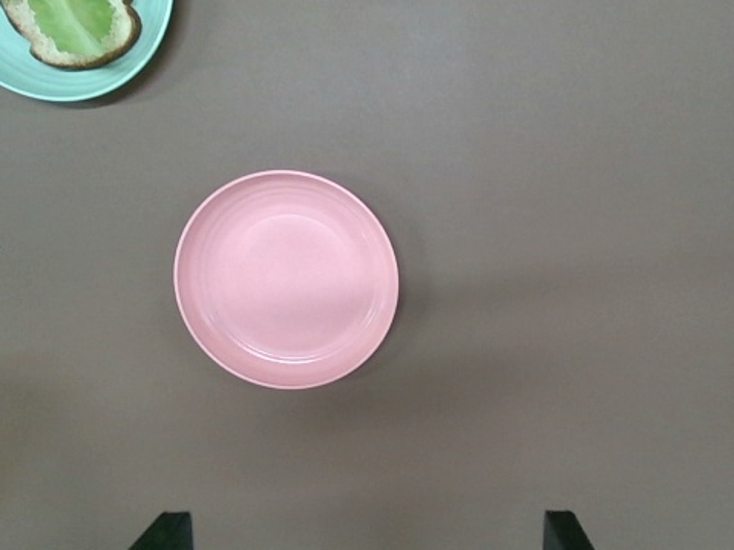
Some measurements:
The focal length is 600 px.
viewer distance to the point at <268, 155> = 533mm
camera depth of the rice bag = Not in the image
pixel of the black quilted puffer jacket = Black quilted puffer jacket not found
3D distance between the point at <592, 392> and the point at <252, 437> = 335mm
